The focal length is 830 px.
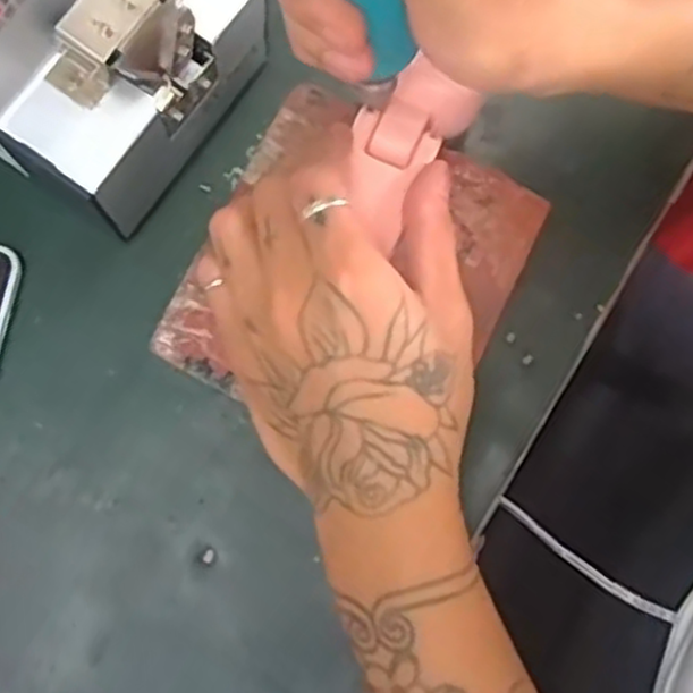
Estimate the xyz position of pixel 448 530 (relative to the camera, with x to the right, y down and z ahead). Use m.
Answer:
(0.036, 0.065, 0.323)

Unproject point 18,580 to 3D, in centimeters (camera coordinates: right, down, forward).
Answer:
(-14.9, 10.3, 38.3)

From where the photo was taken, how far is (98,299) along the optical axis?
1.302 ft

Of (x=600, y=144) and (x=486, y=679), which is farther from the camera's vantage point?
(x=600, y=144)

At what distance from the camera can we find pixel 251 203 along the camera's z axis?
0.326m

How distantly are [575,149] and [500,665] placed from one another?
236mm

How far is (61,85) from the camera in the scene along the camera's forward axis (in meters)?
0.325

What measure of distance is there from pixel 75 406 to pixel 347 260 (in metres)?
0.173

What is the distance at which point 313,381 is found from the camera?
1.019ft

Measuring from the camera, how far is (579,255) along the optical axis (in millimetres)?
413

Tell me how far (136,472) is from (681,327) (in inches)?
14.77

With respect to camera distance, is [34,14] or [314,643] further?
[314,643]

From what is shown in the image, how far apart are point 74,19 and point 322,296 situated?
14.8cm

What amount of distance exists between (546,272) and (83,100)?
0.761 feet

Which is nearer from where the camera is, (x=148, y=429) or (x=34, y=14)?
(x=34, y=14)

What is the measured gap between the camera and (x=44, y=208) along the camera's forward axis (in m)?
0.393

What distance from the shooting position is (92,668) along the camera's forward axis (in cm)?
38.0

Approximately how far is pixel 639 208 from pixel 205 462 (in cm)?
24.3

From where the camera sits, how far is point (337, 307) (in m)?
0.298

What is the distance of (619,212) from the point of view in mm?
414

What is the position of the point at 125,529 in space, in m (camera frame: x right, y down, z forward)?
(-0.104, 0.082, 0.393)
